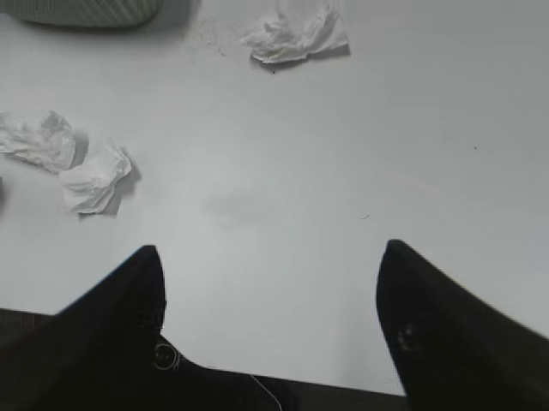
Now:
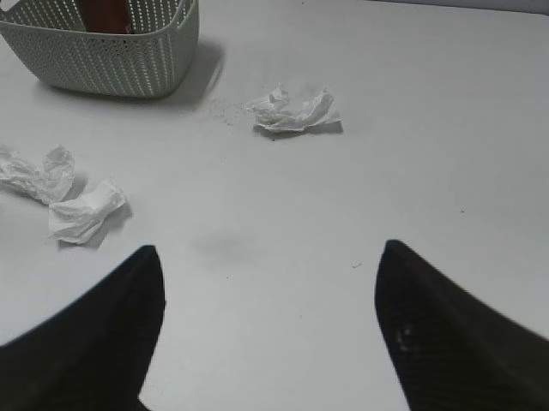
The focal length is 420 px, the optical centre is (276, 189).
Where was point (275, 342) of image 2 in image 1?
[291, 296]
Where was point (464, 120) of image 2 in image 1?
[490, 24]
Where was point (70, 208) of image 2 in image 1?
[81, 183]
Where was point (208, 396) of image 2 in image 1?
[238, 347]
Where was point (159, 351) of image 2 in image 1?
[190, 310]
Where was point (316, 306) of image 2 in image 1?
[327, 261]
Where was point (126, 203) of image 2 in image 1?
[133, 167]
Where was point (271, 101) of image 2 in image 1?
[267, 30]
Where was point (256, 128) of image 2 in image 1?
[253, 59]
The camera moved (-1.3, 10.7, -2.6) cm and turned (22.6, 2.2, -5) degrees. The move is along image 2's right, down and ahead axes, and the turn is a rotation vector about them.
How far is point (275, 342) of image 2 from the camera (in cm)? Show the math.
Match in image 1: (291, 296)
Lens distortion: small
Corrected for the turn = (291, 296) rotated by (-22.6, -2.2, 5) degrees = (256, 504)
Parallax in y = 504 - 342 = 162 px
Pixels from centre = 504 - 189 = 315 px
Depth = (focal length * move down - pixels from centre * move ahead) / parallax = (420 * 10.7 - 315 * (-2.6)) / 162 = (4494 - (-819)) / 162 = 5313 / 162 = 32.8 cm
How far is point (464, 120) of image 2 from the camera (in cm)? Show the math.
Match in image 1: (490, 24)
Lens distortion: small
Corrected for the turn = (490, 24) rotated by (-22.6, -2.2, 5) degrees = (463, 215)
Parallax in y = 215 - 120 = 95 px
Pixels from centre = 215 - 189 = 26 px
Depth = (focal length * move down - pixels from centre * move ahead) / parallax = (420 * 10.7 - 26 * (-2.6)) / 95 = (4494 - (-67.6)) / 95 = 4561.6 / 95 = 48.0 cm
